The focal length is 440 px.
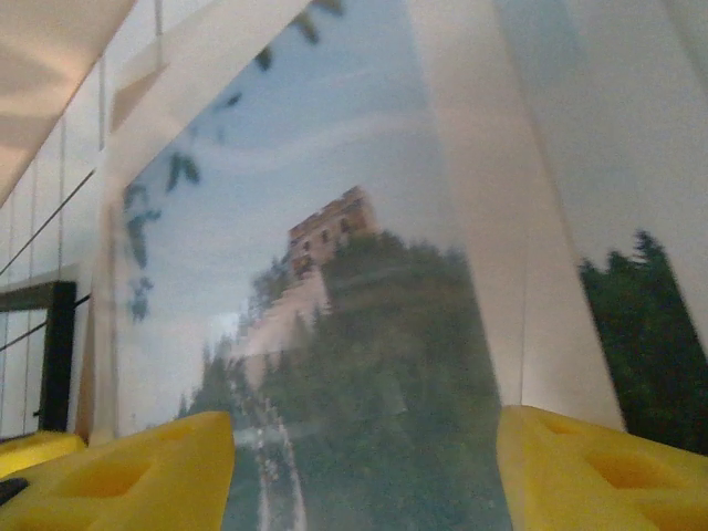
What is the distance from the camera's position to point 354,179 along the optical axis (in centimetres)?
15.0

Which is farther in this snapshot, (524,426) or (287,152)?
(287,152)

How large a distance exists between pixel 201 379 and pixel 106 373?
122 mm

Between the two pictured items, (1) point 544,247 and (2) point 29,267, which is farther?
(2) point 29,267

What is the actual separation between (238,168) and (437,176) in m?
0.107

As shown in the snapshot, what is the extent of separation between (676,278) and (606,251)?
0.55 inches

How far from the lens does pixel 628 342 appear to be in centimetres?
9.2

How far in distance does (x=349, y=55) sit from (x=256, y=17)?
7.4 cm

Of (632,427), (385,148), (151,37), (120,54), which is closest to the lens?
(632,427)

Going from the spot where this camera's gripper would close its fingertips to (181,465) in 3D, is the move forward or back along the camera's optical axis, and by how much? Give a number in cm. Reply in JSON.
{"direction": "back", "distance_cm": 2.4}

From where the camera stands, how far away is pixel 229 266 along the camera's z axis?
0.197 m

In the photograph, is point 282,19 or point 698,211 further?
point 282,19

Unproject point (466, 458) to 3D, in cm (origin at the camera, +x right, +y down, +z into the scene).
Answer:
(3.0, 4.9, 11.4)

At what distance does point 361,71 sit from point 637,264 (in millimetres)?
108

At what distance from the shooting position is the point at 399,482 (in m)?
0.127

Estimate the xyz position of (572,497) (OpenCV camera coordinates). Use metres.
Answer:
(0.031, 0.033, 0.062)

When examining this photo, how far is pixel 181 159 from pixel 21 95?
0.282 metres

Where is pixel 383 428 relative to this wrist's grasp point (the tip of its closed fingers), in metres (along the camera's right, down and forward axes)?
(0.007, 0.014, 0.039)

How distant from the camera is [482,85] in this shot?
120 mm

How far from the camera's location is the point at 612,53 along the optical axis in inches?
3.91

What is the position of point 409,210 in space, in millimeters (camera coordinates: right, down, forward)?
(17, -18, 133)

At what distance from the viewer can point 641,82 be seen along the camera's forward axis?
3.74 inches

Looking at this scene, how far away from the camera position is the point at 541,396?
0.103m

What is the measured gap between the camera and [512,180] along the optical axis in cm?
11.2

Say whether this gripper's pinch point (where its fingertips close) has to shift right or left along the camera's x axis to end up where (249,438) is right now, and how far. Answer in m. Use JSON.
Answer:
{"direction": "left", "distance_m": 0.044}

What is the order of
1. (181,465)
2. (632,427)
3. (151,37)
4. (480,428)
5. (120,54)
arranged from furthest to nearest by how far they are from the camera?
(120,54)
(151,37)
(480,428)
(632,427)
(181,465)

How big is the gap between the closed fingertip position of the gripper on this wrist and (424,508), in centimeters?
4.6
